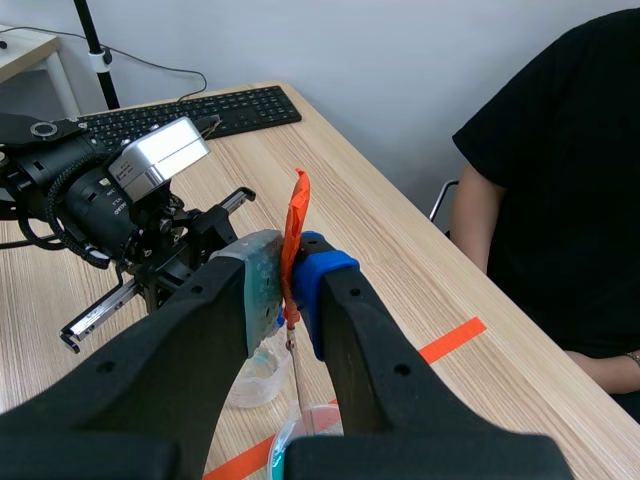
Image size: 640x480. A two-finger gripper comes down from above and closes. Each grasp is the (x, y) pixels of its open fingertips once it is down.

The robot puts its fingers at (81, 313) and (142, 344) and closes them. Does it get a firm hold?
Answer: Yes

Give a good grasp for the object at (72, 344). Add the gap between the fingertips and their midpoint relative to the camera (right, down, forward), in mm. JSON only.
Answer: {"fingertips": [[81, 310], [131, 362]], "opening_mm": 58, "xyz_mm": [-150, 66, 263]}

